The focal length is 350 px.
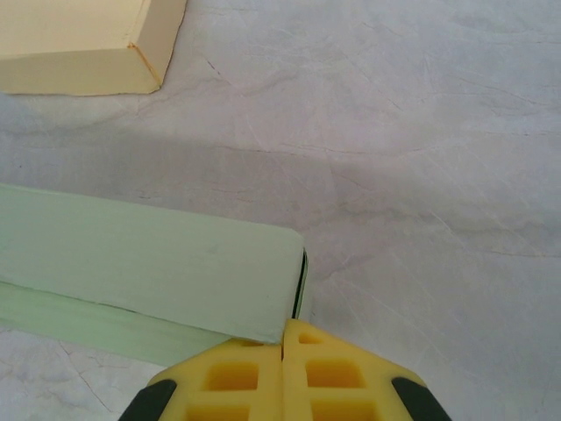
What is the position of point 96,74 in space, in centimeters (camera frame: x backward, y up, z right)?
(-25.5, 10.3, -13.4)

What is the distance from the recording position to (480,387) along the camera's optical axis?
0.169m

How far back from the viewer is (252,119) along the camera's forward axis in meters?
0.244

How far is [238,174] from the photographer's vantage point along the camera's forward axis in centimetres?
23.2

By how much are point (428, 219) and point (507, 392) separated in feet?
0.306

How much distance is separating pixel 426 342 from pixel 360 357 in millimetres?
132

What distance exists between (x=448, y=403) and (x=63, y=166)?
0.963 feet

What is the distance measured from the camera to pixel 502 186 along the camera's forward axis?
0.654ft

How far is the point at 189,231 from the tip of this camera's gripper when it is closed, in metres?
0.042

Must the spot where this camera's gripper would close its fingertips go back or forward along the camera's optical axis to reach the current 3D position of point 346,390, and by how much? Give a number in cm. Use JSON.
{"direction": "back", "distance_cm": 3.3}

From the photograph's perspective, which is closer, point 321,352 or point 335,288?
point 321,352

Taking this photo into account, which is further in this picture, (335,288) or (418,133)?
(418,133)

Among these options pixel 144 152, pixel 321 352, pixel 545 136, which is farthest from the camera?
pixel 144 152

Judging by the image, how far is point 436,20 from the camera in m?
0.245

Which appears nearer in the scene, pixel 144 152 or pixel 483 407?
pixel 483 407

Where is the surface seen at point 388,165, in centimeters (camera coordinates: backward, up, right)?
(-21.6, 2.9, 7.0)

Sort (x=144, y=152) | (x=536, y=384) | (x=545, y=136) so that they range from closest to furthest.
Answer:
(x=536, y=384) < (x=545, y=136) < (x=144, y=152)

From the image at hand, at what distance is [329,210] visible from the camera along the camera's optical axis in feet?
0.698

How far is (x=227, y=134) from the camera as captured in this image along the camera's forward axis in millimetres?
244

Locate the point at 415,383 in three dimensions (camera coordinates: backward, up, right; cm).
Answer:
(-6.1, -3.1, 2.5)

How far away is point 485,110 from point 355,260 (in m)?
0.128

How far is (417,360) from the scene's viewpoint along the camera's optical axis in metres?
0.178

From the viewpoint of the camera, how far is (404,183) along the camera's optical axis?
210mm

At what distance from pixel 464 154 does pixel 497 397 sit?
13.3 centimetres

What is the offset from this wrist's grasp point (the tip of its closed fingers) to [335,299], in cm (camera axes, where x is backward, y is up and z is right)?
(-10.2, -1.5, 3.2)

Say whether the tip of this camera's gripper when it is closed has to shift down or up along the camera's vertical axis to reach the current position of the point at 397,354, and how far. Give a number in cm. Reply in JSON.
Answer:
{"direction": "down", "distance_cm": 4.0}
